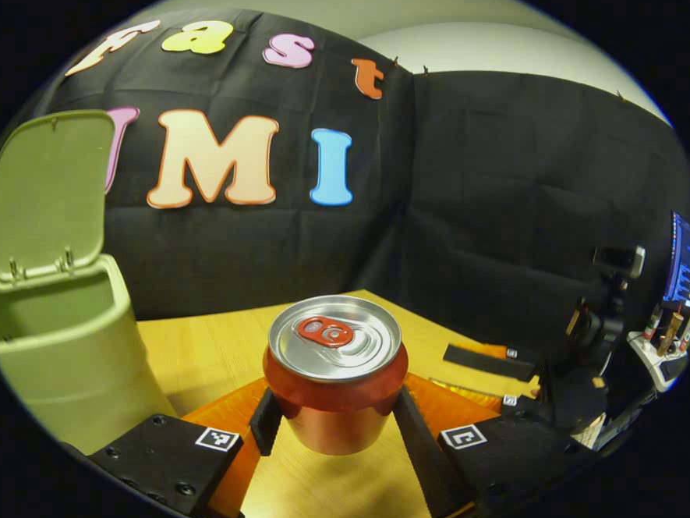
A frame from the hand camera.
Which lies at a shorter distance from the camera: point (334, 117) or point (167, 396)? Point (167, 396)
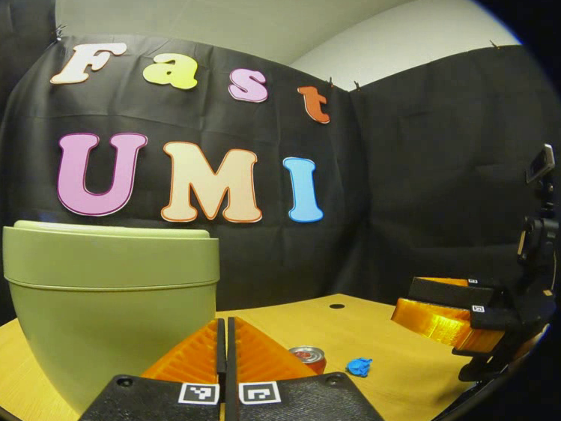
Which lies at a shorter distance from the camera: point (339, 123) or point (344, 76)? Point (339, 123)
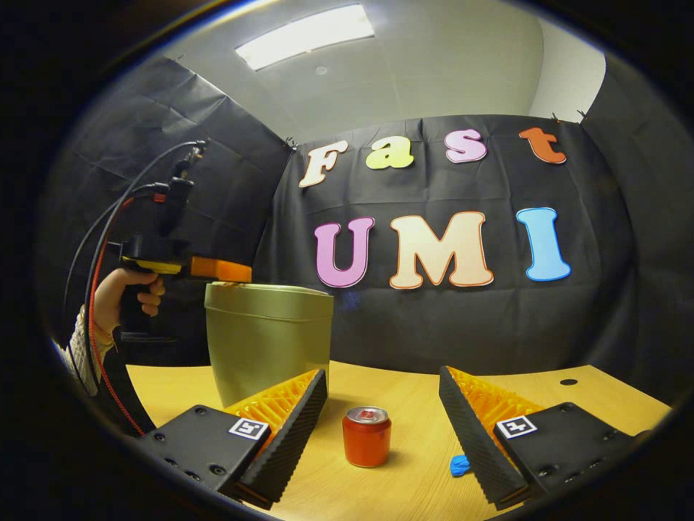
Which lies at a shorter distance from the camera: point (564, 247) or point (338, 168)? Point (564, 247)
